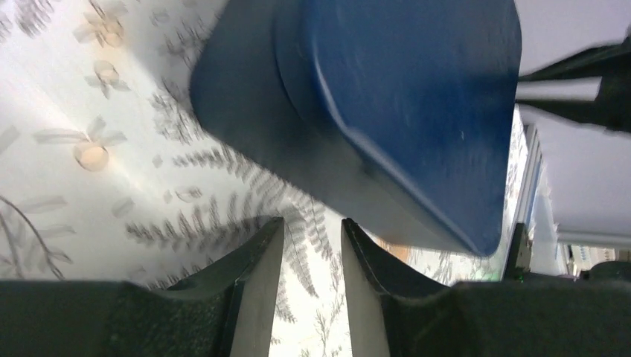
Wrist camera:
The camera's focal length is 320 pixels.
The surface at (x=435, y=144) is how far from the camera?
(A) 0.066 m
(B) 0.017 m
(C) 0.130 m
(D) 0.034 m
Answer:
C
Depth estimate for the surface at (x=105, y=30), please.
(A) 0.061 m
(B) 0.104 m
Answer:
B
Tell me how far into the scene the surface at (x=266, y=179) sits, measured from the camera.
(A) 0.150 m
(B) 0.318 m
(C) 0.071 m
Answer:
A
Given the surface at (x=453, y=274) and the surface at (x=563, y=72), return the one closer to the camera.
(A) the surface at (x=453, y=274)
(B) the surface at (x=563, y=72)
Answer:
B
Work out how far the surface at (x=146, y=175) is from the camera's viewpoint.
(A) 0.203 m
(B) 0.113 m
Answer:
B
